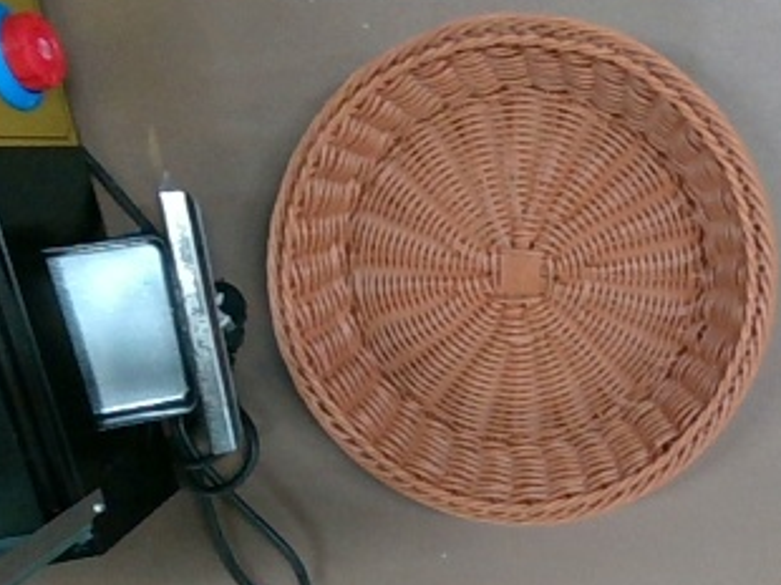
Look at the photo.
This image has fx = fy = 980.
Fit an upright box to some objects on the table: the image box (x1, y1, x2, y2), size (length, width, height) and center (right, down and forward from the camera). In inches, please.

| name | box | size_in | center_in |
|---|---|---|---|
| round wicker basket | [270, 15, 776, 524] | [11.1, 11.0, 2.4] | [3.1, -0.3, 22.9] |

